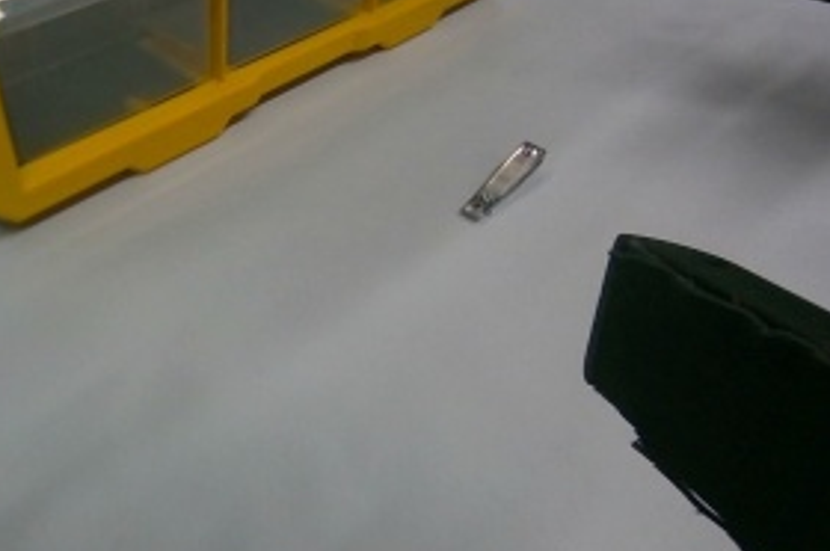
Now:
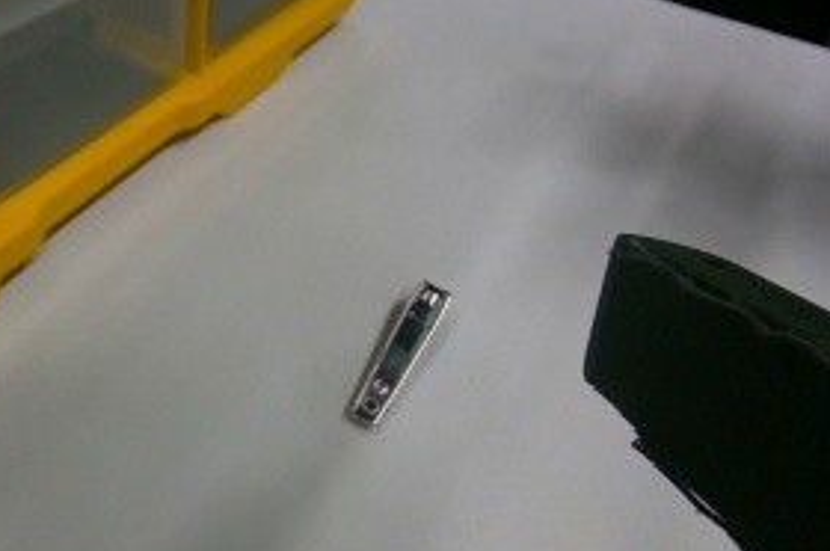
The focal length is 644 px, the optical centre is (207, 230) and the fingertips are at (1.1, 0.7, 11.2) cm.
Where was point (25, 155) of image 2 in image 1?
[255, 40]
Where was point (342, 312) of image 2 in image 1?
[463, 162]
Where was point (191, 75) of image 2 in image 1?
[365, 12]
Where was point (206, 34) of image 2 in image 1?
out of view
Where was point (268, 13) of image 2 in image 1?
out of view
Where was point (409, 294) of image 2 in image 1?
[513, 151]
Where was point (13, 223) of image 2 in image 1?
[242, 80]
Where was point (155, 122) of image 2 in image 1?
[339, 38]
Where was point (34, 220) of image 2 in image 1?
[255, 83]
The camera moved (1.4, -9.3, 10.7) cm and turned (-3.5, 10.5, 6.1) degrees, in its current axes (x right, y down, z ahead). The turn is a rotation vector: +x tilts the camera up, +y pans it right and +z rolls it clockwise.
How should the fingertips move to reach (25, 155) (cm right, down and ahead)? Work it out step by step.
Same point in image 1: (255, 40)
Lens distortion: small
Corrected for the turn = (255, 40) rotated by (3.5, -10.5, -6.1) degrees = (113, -3)
Parallax in y = -3 − 155 = -158 px
Pixels from centre = -3 − 230 = -233 px
Depth = (focal length × move down − pixels from centre × move ahead) ÷ parallax = (644 × (-9.3) − (-233) × 10.7) ÷ (-158) = (-5989.2 − (-2493.1)) ÷ (-158) = -3496.1 ÷ (-158) = 22.1 cm
Right of the camera = (x − centre x) × depth ÷ focal length = (25 − 207) × 22.1 ÷ 644 = -6.2 cm
Down from the camera = (y − centre y) × depth ÷ focal length = (155 − 230) × 22.1 ÷ 644 = -2.6 cm
From the fingertips = (right, down, depth) − fingertips = (-6.2, -2.6, 22.1) − (1.1, 0.7, 11.2) = (-7.3, -3.3, 10.9) cm
If I closed now, would that point be between the fingertips? no
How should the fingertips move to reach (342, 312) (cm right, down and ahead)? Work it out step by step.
Same point in image 1: (463, 162)
Lens distortion: small
Corrected for the turn = (463, 162) rotated by (3.5, -10.5, -6.1) degrees = (326, 107)
Parallax in y = 107 − 312 = -205 px
Pixels from centre = 107 − 230 = -123 px
Depth = (focal length × move down − pixels from centre × move ahead) ÷ parallax = (644 × (-9.3) − (-123) × 10.7) ÷ (-205) = (-5989.2 − (-1316.1)) ÷ (-205) = -4673.1 ÷ (-205) = 22.8 cm
Right of the camera = (x − centre x) × depth ÷ focal length = (342 − 207) × 22.8 ÷ 644 = 4.8 cm
Down from the camera = (y − centre y) × depth ÷ focal length = (312 − 230) × 22.8 ÷ 644 = 2.9 cm
From the fingertips = (right, down, depth) − fingertips = (4.8, 2.9, 22.8) − (1.1, 0.7, 11.2) = (3.7, 2.2, 11.6) cm
If I closed now, would that point be between the fingertips? no
